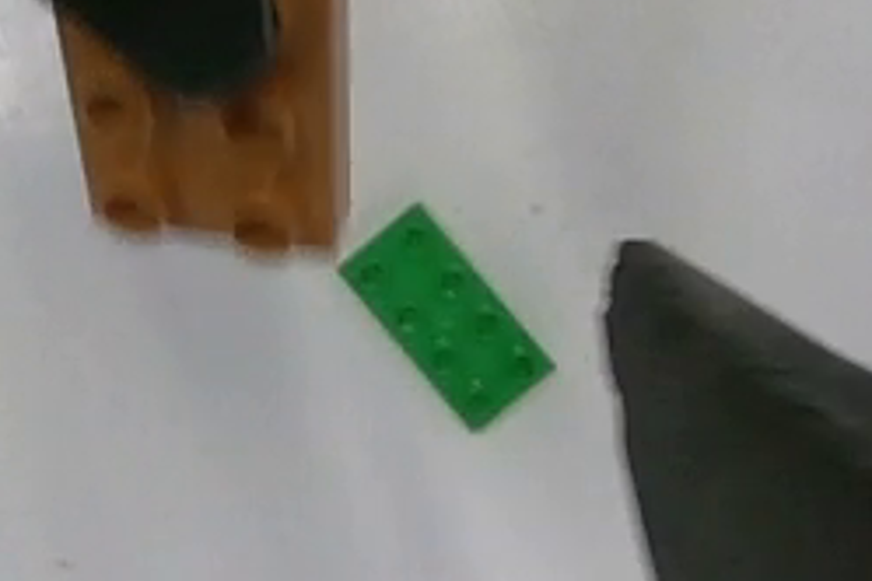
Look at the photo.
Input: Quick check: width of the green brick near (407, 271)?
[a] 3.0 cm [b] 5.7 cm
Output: a
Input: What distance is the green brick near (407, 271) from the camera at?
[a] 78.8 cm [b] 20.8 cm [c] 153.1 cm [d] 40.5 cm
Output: d
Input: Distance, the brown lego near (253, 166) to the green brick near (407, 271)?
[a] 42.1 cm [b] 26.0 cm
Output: b
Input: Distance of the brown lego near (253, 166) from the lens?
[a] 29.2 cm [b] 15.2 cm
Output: b
